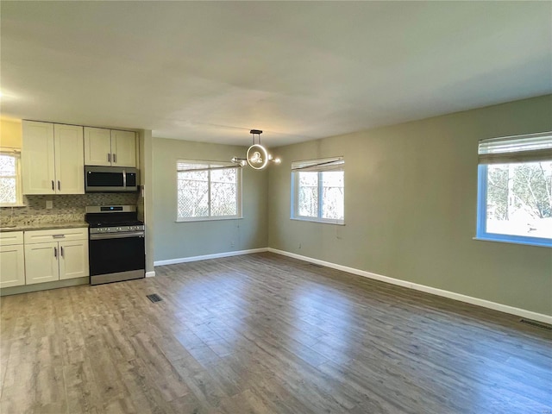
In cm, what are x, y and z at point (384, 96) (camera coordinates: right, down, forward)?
(118, -121, 342)

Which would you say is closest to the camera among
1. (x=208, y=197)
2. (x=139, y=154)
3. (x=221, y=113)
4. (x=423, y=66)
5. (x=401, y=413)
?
(x=401, y=413)

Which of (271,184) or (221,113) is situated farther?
(271,184)

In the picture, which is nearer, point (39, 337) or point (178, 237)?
point (39, 337)

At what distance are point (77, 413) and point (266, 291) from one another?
282cm

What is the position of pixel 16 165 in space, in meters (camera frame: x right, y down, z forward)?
(-4.05, -0.65, 4.89)

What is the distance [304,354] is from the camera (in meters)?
2.83

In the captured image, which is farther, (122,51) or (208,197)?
(208,197)

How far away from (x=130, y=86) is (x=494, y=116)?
4.19 m

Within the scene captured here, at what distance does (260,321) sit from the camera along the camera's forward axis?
11.7 ft

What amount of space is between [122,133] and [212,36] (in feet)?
13.0

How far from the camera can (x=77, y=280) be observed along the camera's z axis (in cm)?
496

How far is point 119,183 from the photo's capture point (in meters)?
5.32

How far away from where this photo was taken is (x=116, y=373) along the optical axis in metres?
2.55

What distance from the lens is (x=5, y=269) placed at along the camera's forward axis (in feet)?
14.4

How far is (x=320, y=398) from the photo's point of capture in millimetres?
2229

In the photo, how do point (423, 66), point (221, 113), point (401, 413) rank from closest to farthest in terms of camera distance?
point (401, 413) → point (423, 66) → point (221, 113)

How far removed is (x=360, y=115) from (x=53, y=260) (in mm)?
4976

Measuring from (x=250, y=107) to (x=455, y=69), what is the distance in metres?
2.19

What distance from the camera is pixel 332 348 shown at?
294cm

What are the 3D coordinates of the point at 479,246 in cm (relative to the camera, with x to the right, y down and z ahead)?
(259, 50, 400)

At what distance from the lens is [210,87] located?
3.15 metres

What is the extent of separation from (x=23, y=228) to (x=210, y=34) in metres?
4.27
